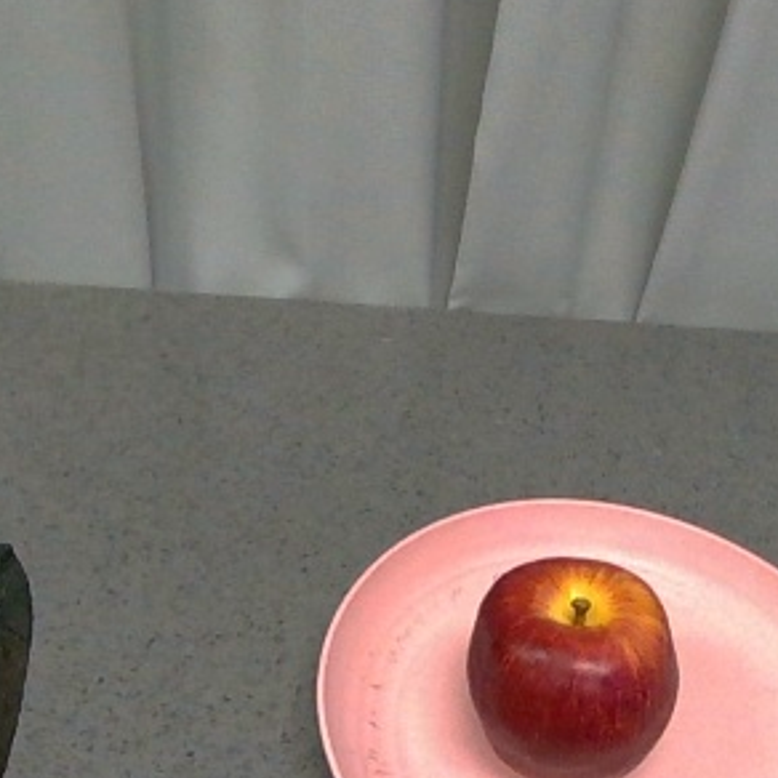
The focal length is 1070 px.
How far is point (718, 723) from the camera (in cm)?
42.9
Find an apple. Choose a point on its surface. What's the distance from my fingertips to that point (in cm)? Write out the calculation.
Where the fingertips would meet: pixel (471, 579), depth ≈ 10.2 cm
Apple: pixel (568, 656), depth ≈ 36.3 cm
Forward = object depth − fingertip depth = 36.3 − 10.2 = 26.1 cm
Right of the fingertips ≈ 6.0 cm
Down from the fingertips ≈ 7.4 cm
Total distance = √(forward² + right² + down²) = √(26.1² + 6.0² + 7.4²) = 27.8 cm
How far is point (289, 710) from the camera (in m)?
0.431
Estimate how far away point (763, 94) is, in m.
0.613
